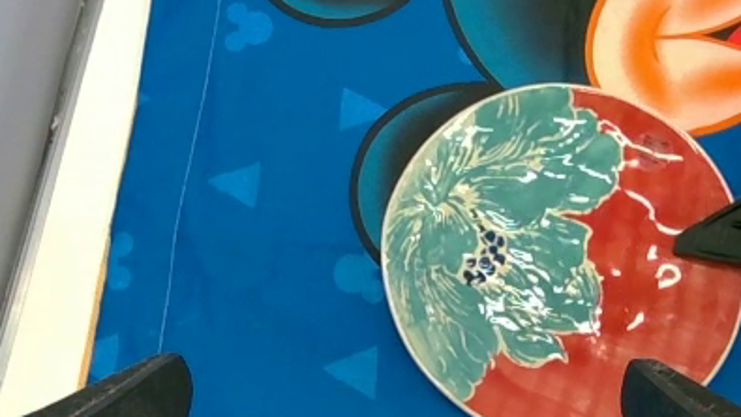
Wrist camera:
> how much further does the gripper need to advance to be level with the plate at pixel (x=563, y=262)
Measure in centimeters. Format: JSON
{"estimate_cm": 21.6}
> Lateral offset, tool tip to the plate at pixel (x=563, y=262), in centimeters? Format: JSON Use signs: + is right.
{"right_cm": 8.4}
